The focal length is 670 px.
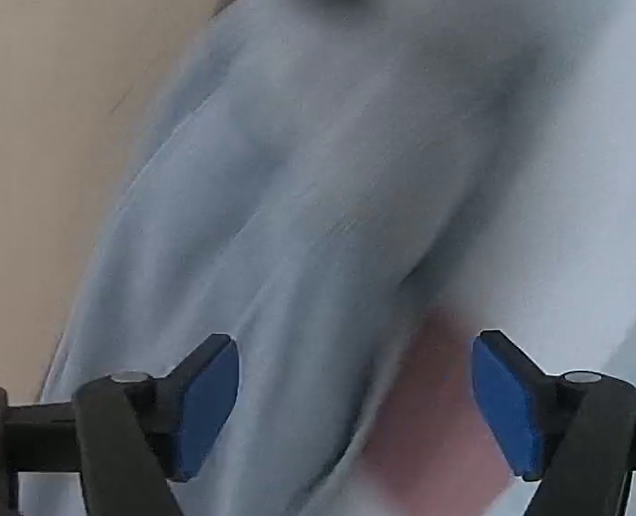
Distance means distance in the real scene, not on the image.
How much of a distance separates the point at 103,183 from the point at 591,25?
41.8 centimetres

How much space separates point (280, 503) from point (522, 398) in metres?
0.162

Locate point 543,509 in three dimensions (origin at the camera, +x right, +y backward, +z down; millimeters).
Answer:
(23, -64, 26)

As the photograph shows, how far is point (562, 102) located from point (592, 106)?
0.040 feet

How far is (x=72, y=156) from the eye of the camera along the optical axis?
505 millimetres

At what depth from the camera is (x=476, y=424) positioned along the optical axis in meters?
0.197

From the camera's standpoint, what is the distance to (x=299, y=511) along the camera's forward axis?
0.244 metres

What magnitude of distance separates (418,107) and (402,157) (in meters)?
0.017

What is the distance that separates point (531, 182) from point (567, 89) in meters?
0.032

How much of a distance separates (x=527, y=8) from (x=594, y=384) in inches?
6.61

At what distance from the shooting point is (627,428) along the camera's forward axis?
0.079 meters

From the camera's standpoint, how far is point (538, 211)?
0.198 meters

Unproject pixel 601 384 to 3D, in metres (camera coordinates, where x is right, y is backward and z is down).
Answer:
(0.041, -0.093, 0.019)

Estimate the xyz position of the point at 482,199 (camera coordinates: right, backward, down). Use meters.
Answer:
(0.054, -0.218, -0.019)

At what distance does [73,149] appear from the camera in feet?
1.647

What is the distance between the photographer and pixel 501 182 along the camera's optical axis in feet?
0.698

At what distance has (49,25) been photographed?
451 mm

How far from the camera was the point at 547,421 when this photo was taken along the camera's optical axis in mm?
93
